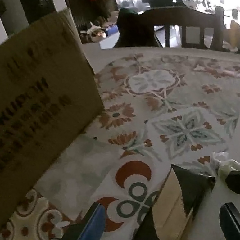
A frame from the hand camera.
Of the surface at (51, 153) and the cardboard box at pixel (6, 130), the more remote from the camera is the surface at (51, 153).
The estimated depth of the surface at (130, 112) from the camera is 24.8 cm.
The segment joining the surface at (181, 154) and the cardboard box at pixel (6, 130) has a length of 17.4 cm.
